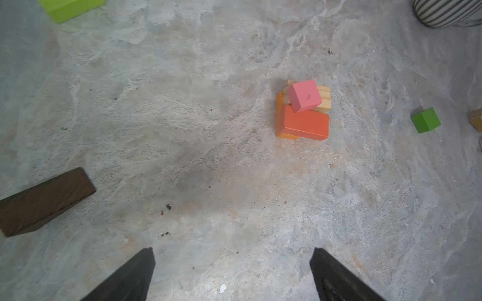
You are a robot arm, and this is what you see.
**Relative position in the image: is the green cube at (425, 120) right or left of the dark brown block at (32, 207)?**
Right.

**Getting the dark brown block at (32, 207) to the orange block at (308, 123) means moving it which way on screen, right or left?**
Right.

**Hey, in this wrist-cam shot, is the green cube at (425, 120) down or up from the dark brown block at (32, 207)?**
Up.

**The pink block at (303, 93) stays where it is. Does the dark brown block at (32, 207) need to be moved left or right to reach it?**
Right.

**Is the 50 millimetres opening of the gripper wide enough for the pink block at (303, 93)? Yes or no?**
Yes.

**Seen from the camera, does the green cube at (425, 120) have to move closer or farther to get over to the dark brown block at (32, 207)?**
Closer.

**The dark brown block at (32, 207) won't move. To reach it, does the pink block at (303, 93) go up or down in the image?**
Down.

